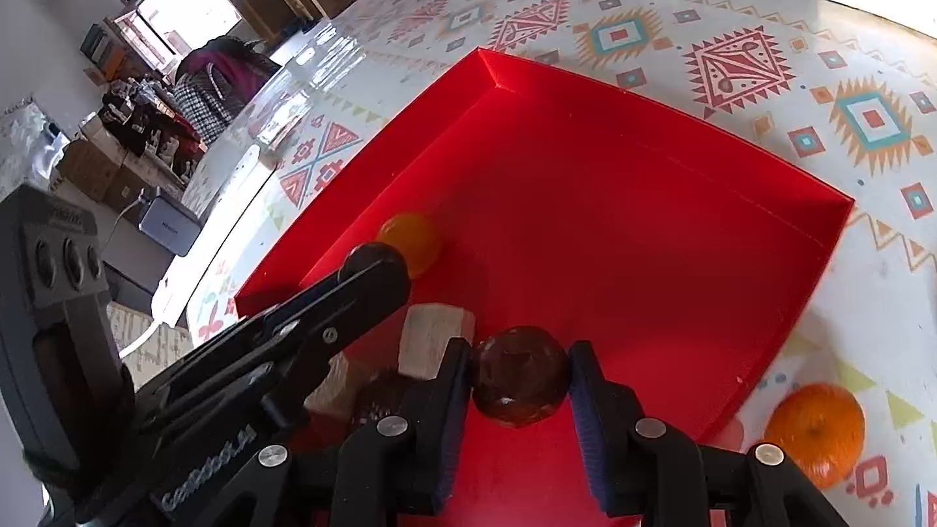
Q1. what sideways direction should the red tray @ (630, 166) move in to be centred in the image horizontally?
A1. left

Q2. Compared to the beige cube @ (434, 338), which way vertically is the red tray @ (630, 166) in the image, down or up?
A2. up

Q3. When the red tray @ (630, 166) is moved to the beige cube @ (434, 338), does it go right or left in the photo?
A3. left

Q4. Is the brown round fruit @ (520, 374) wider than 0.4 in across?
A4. yes

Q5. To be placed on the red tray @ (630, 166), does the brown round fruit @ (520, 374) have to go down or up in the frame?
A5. up

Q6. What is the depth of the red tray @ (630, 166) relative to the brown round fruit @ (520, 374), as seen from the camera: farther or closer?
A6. farther

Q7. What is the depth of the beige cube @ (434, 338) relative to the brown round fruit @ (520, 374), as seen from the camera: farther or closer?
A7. farther

